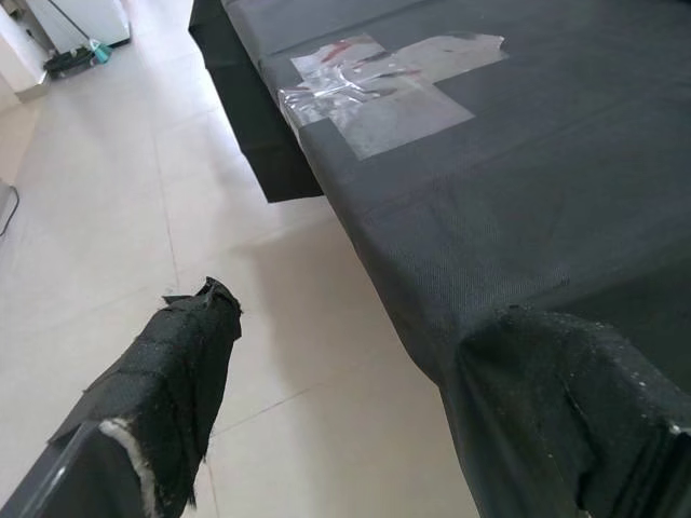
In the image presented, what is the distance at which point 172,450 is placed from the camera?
68 mm

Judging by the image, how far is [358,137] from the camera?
216 millimetres

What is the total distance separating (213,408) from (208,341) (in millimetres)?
14

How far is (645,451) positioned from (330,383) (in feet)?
2.812

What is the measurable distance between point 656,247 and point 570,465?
77 millimetres

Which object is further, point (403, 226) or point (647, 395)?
point (403, 226)

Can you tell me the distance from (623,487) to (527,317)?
0.035 meters

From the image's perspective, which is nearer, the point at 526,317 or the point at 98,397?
the point at 98,397

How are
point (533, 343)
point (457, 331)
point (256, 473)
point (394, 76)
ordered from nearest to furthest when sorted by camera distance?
point (533, 343), point (457, 331), point (394, 76), point (256, 473)

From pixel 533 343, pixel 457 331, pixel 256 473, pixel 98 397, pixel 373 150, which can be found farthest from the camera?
pixel 256 473

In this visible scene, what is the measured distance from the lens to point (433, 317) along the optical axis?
0.124 metres

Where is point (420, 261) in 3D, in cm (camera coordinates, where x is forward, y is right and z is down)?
(14.1, 2.2, 0.1)

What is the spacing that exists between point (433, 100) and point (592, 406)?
186mm

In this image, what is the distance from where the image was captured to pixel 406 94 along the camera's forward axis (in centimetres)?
23.9

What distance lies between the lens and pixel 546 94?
0.203 meters

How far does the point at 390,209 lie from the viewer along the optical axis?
0.548 feet

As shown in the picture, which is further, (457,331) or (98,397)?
(457,331)

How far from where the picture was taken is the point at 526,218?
0.477 ft

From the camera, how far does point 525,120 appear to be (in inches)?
7.54

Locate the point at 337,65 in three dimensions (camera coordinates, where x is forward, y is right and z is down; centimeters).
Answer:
(29.2, -0.9, -12.8)

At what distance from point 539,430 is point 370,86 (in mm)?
217

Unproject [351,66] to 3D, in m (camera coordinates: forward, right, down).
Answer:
(0.284, 0.000, -0.124)

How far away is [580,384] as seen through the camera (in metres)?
0.075
